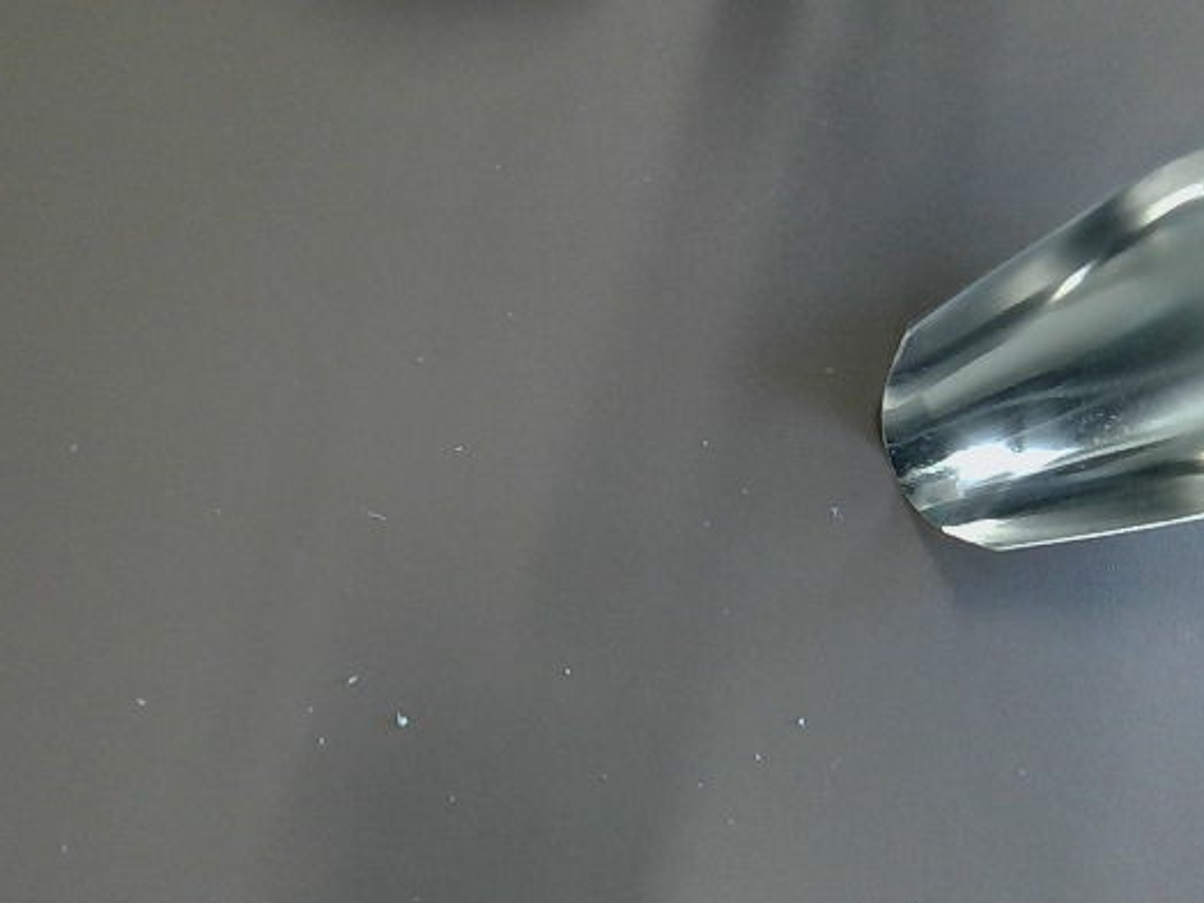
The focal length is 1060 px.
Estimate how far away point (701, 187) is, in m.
0.329
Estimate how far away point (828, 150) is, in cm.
32.9
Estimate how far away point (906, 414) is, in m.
0.313
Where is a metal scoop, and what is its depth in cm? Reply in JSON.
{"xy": [1179, 357], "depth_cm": 29.7}
